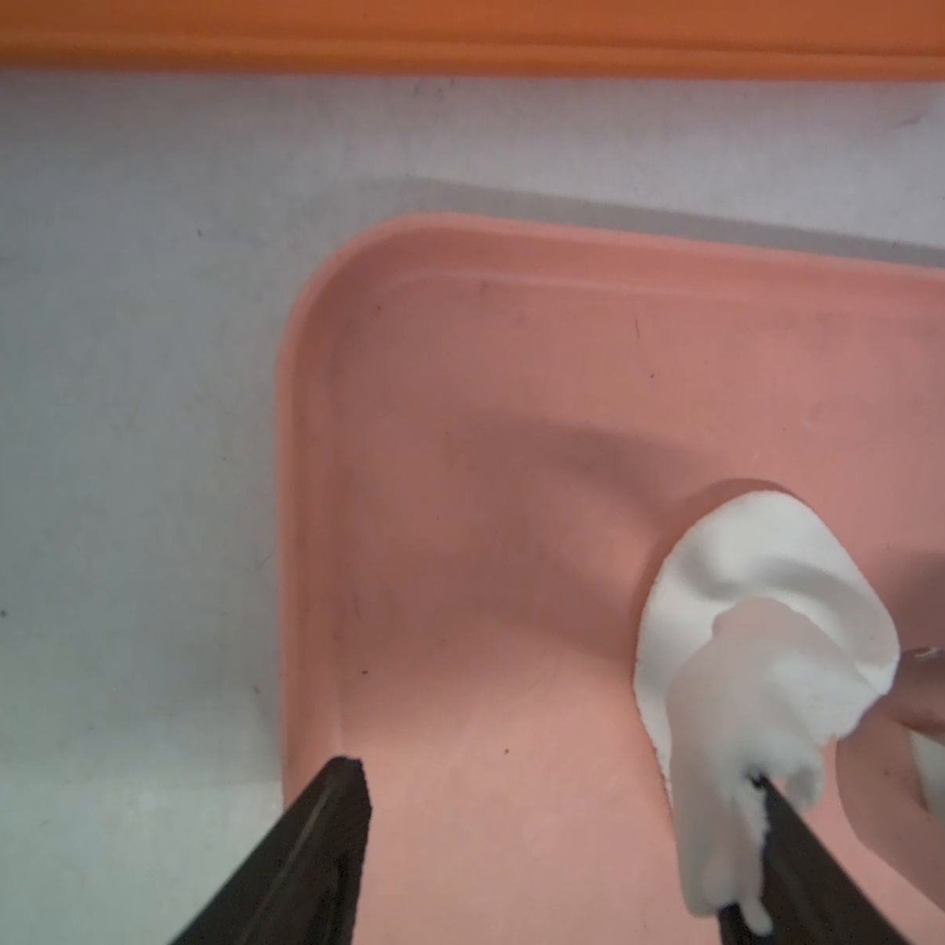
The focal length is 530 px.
Is the orange tray at (517, 37) still farther away than 7.1 inches along the line the tool tip is pointing?
[a] Yes
[b] No
[b]

The pink tray at (539, 388) is the target. How far do I shift sideways and vertically to align?
[a] right: 0 inches, then up: 2 inches
[b] right: 0 inches, then down: 2 inches
[a]

Where do I need to move, side to side and up and down, to be pointing at the orange tray at (517, 37)?
[a] right: 0 inches, then down: 5 inches
[b] right: 0 inches, then up: 5 inches
[b]

